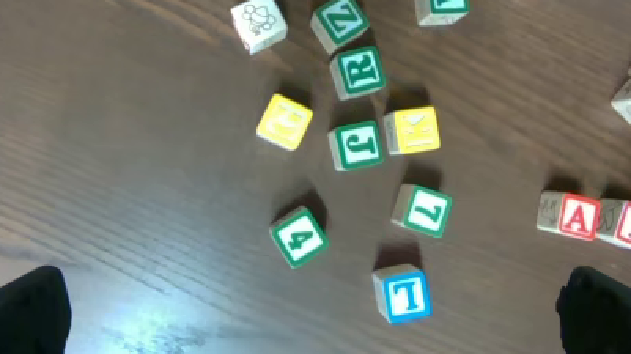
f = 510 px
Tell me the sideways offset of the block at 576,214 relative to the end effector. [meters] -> right by 0.193
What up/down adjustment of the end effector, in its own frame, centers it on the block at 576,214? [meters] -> down by 0.153
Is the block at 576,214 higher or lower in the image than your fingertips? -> higher
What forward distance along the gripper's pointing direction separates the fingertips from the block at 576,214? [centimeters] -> 22.9
